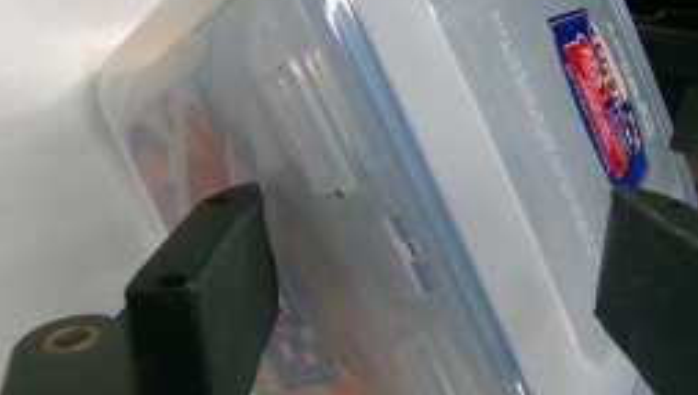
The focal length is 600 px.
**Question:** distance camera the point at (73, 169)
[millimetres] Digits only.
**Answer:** 121

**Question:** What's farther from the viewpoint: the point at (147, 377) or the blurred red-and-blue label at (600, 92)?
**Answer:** blurred red-and-blue label at (600, 92)

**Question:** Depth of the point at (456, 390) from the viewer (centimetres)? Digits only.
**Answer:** 8.9

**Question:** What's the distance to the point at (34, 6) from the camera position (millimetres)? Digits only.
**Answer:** 127

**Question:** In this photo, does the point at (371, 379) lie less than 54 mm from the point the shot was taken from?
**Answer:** no

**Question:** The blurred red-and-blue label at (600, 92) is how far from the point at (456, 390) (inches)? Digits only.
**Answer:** 4.1

